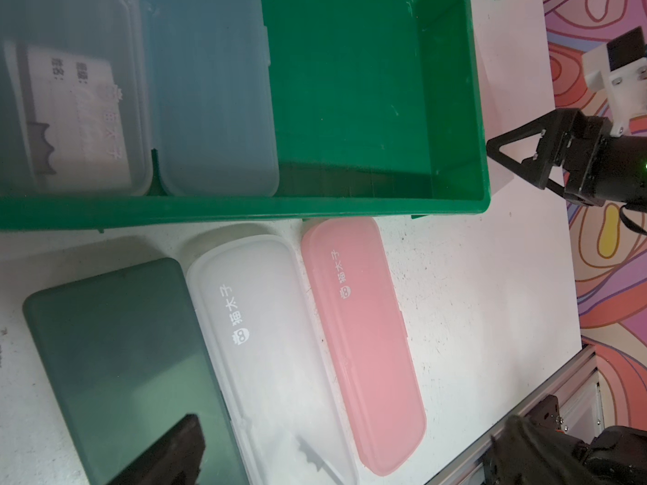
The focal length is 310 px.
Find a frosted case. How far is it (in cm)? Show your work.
Location: (245, 287)
Opposite edges: (226, 403), (326, 374)
Size in pixels = √((326 - 226)² + (403 - 374)²) = 104 px
Real size ≈ 7.4 cm
Depth = focal length · real size / size in pixels = 310 · 7.4 / 104 = 22.1 cm
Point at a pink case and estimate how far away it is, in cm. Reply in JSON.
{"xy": [343, 250], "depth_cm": 25.5}
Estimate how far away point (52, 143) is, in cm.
15.0
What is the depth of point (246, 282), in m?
0.208
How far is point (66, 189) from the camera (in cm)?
15.2
